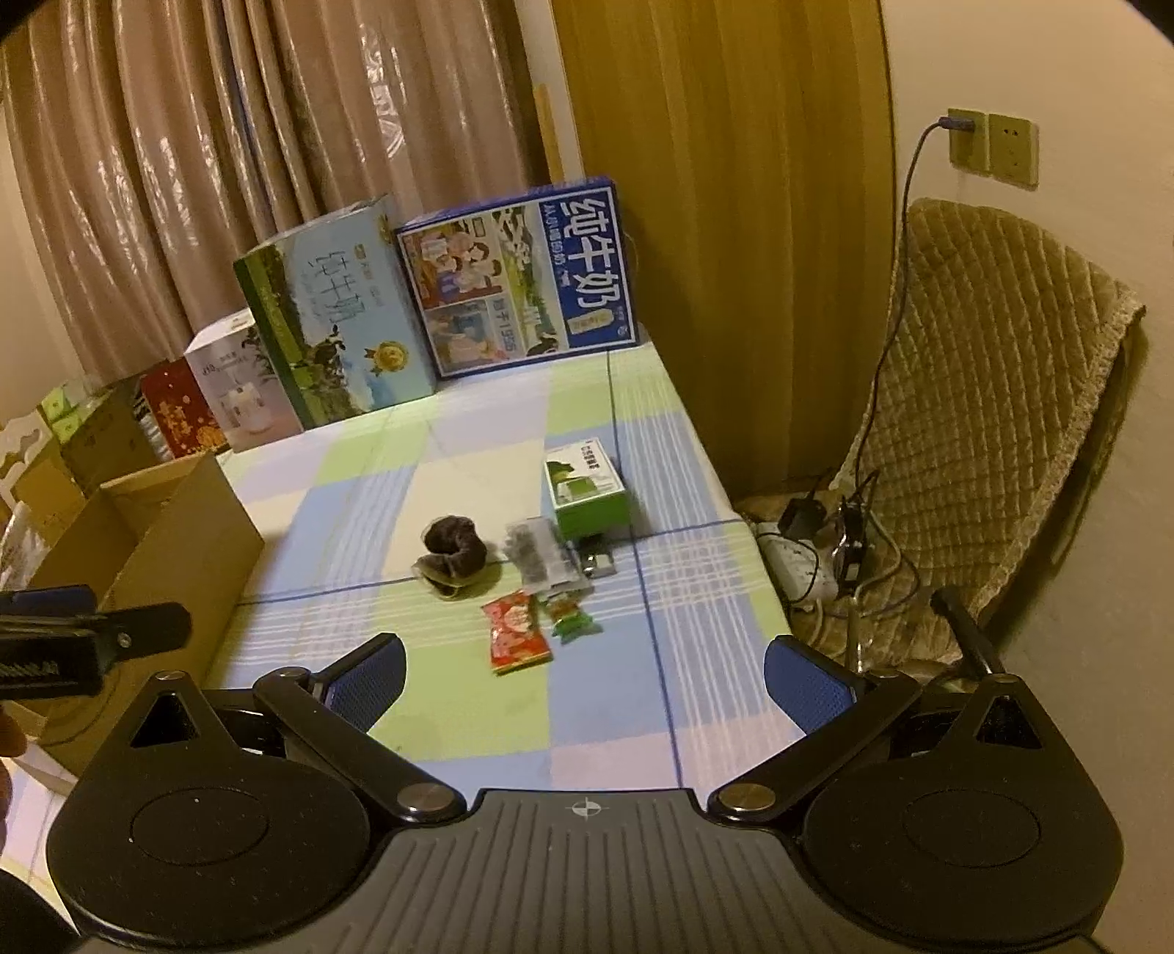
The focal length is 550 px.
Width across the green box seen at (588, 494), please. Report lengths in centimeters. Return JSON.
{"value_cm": 5.7}

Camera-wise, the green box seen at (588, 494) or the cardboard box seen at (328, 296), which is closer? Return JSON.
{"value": "green box"}

